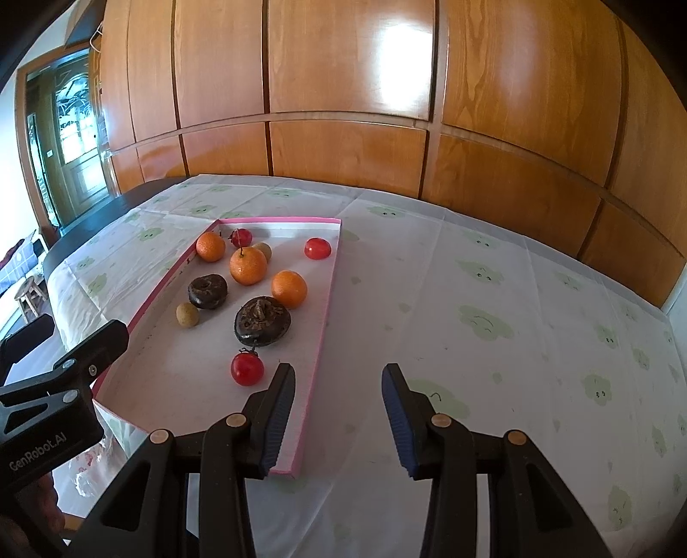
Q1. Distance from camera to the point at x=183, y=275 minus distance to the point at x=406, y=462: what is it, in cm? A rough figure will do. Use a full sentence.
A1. The point at x=183, y=275 is farther from the camera than the point at x=406, y=462 by 21 centimetres.

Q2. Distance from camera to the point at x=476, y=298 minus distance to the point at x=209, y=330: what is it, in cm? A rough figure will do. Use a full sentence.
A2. The point at x=476, y=298 is farther from the camera than the point at x=209, y=330 by 5 centimetres.

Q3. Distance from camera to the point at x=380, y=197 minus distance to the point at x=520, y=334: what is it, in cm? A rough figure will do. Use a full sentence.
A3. The point at x=380, y=197 is farther from the camera than the point at x=520, y=334 by 23 centimetres.

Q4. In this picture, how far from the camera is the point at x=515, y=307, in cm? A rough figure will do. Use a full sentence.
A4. In camera coordinates, the point at x=515, y=307 has a depth of 27 centimetres.

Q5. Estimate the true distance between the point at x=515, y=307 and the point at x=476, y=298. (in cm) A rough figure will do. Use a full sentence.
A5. The straight-line distance between the point at x=515, y=307 and the point at x=476, y=298 is 6 centimetres.

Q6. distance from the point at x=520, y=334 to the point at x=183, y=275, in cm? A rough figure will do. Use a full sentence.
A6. distance from the point at x=520, y=334 to the point at x=183, y=275 is roughly 40 centimetres

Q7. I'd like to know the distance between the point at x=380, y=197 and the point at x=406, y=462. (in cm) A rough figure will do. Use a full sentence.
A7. The point at x=380, y=197 and the point at x=406, y=462 are 47 centimetres apart.

